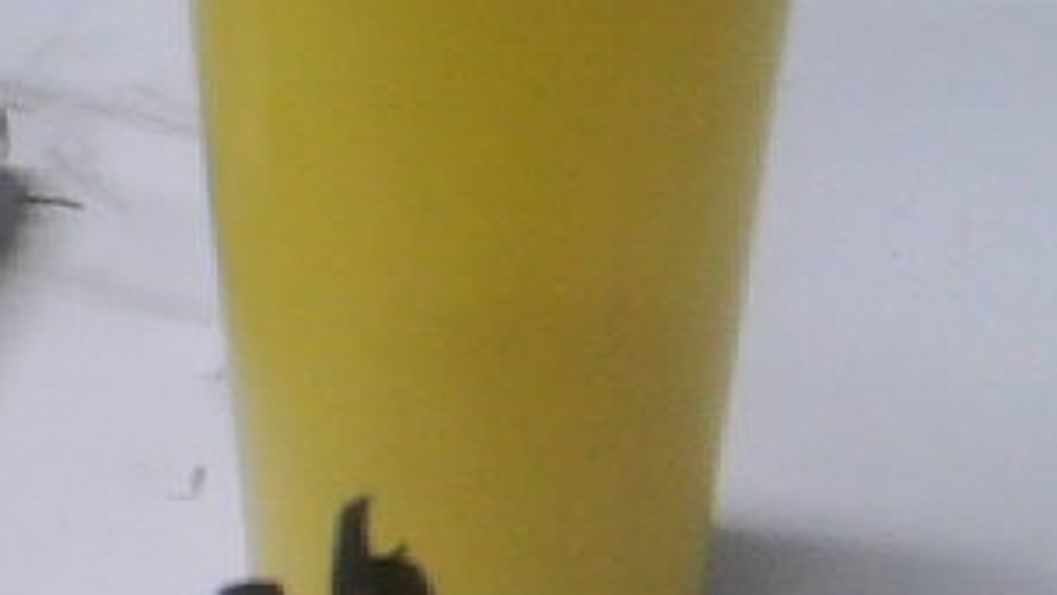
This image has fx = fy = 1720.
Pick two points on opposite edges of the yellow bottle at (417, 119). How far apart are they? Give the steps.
True size ≈ 5.8 cm
Opposite edges: (208, 119), (764, 119)
Apparent size = 764 - 208 = 556 px
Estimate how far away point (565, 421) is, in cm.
19.0
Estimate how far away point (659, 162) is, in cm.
17.1
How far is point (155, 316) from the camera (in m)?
0.322
